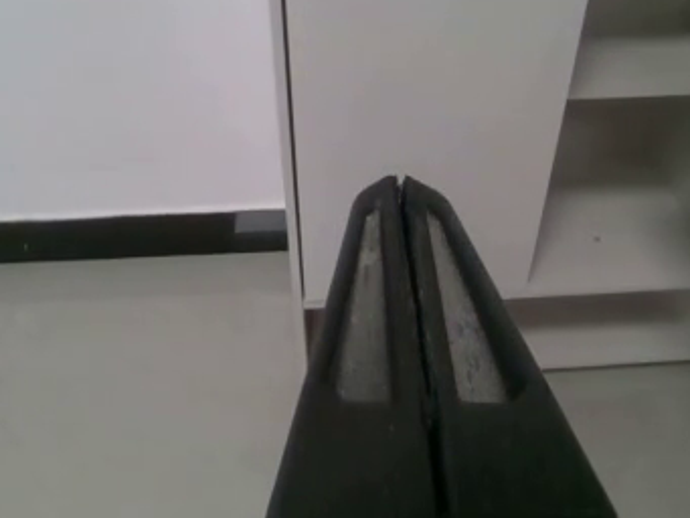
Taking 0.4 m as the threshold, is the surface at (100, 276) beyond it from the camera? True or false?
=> True.
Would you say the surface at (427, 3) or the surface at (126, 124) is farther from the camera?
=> The surface at (126, 124).
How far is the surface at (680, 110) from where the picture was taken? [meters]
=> About 0.742 m.
